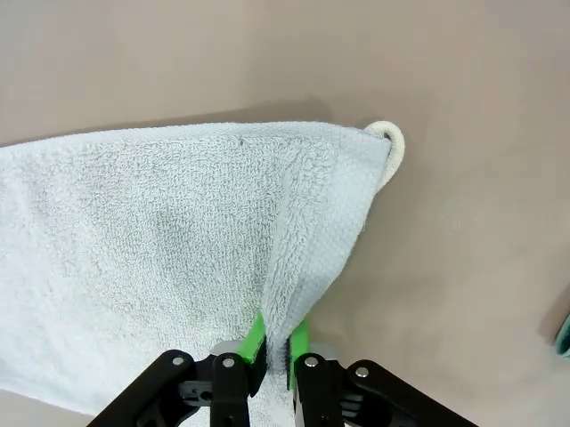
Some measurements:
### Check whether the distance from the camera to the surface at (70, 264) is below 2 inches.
no

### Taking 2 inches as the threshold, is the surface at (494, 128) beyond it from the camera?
yes

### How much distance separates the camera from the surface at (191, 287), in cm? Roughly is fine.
About 13 centimeters.

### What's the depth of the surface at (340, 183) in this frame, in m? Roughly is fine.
Somewhere near 0.11 meters.

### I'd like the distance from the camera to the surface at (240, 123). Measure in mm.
The camera is 116 millimeters from the surface at (240, 123).

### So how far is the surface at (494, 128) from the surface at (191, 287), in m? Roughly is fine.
Straight line: 0.15 meters.

